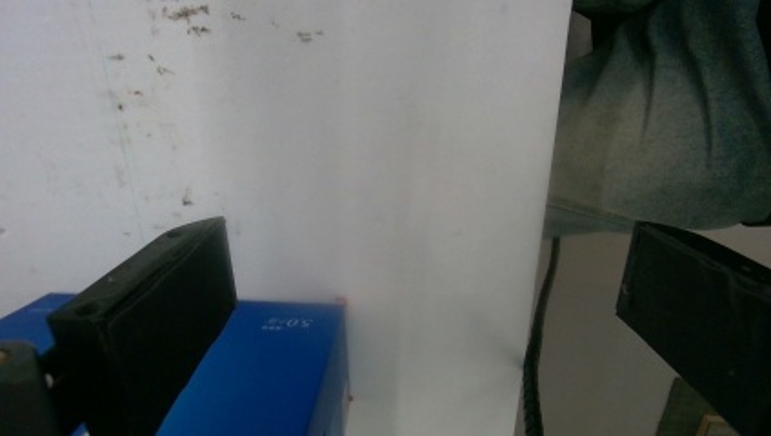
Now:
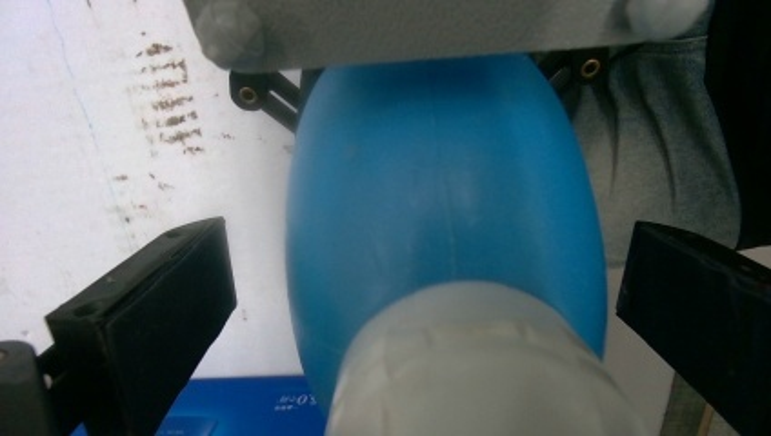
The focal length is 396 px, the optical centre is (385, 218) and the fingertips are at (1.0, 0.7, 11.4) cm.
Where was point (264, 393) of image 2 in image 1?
[253, 313]
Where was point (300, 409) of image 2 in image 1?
[290, 331]
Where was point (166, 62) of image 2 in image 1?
out of view
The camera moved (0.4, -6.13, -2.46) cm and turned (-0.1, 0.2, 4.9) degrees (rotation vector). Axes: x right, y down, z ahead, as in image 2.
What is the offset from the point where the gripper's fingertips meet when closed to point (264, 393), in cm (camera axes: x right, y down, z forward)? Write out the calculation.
Same point in image 1: (253, 313)
Lens distortion: small
With the camera's turn undone = (253, 313) rotated by (0.1, -0.2, -4.9) degrees = (260, 323)
Parallax in y = 323 - 393 = -70 px
Pixels from centre = 323 - 218 = 105 px
Depth = (focal length * move down - pixels from centre * move ahead) / parallax = (396 * (-6.13) - 105 * (-2.46)) / (-70) = (-2427.48 - (-258.3)) / (-70) = -2169.18 / (-70) = 31.0 cm
Right of the camera: about -9.6 cm
Down from the camera: about 13.8 cm
Offset = (right, down, depth) - fingertips = (-9.6, 13.8, 31.0) - (1.0, 0.7, 11.4) = (-10.6, 13.1, 19.6) cm
Between the fingers? no
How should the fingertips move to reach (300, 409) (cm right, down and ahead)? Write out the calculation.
Same point in image 1: (290, 331)
Lens distortion: small
With the camera's turn undone = (290, 331) rotated by (0.1, -0.2, -4.9) degrees = (299, 338)
Parallax in y = 338 - 409 = -71 px
Pixels from centre = 338 - 218 = 120 px
Depth = (focal length * move down - pixels from centre * move ahead) / parallax = (396 * (-6.13) - 120 * (-2.46)) / (-71) = (-2427.48 - (-295.2)) / (-71) = -2132.28 / (-71) = 30.0 cm
Right of the camera: about -6.5 cm
Down from the camera: about 14.7 cm
Offset = (right, down, depth) - fingertips = (-6.5, 14.7, 30.0) - (1.0, 0.7, 11.4) = (-7.5, 14.0, 18.6) cm
Between the fingers? no
